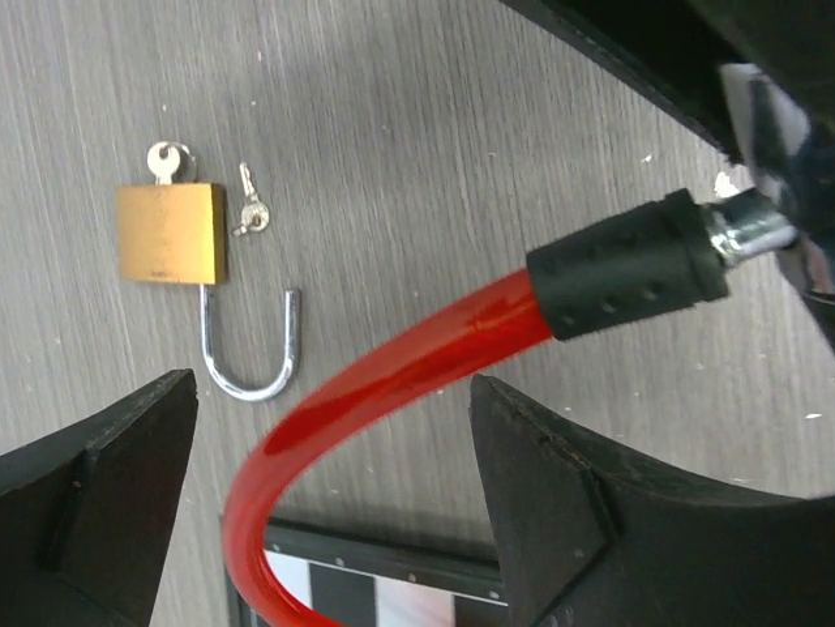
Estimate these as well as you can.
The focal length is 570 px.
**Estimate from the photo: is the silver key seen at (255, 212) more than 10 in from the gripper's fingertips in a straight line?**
No

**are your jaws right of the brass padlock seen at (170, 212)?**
Yes

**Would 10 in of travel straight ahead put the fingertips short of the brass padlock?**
No

